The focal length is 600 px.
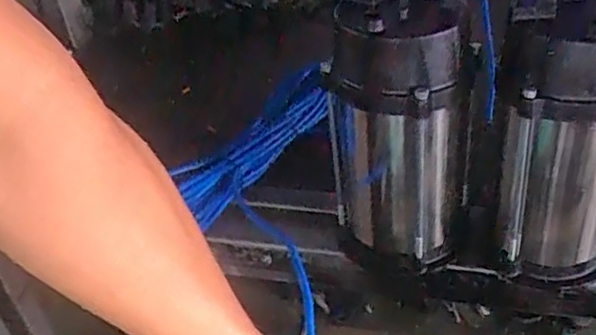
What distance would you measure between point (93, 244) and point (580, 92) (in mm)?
342

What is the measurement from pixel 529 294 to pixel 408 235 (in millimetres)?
143

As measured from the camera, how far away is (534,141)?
0.487 meters

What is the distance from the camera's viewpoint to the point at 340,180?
0.577 meters

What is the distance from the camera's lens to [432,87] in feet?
1.528

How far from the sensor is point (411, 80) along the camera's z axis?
0.464 m

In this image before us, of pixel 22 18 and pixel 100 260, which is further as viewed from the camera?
pixel 100 260

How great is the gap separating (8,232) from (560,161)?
40.6 centimetres

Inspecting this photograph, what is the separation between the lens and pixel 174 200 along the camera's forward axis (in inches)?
14.00

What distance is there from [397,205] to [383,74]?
0.133 metres

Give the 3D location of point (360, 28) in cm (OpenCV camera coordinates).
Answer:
(5.0, -10.8, 47.3)

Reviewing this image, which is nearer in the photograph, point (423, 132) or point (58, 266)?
point (58, 266)

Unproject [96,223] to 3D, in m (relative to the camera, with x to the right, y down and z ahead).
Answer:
(-0.100, 0.029, 0.319)

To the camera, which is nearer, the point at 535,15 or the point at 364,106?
the point at 535,15

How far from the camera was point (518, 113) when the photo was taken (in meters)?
0.475

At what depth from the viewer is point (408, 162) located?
1.683 ft

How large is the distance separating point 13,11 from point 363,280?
1.400 ft

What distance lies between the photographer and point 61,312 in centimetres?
123.9

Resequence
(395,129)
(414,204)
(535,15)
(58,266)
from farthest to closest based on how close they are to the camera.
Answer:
1. (414,204)
2. (395,129)
3. (535,15)
4. (58,266)

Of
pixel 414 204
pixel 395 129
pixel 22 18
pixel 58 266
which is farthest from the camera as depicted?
pixel 414 204

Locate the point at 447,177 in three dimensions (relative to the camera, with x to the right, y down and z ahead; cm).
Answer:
(14.2, 0.9, 55.9)

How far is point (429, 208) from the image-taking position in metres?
0.543

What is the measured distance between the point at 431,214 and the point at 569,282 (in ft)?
0.483
